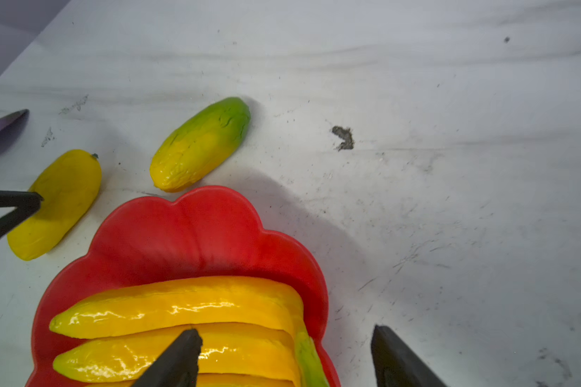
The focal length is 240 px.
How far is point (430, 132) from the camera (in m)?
0.243
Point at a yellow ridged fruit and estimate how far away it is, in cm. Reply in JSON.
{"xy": [68, 183], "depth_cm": 24.6}
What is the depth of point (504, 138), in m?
0.230
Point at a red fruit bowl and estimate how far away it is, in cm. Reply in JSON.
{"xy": [159, 239], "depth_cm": 23.0}
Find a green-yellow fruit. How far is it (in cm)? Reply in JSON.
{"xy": [206, 139], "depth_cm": 23.1}
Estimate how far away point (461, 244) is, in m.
0.211
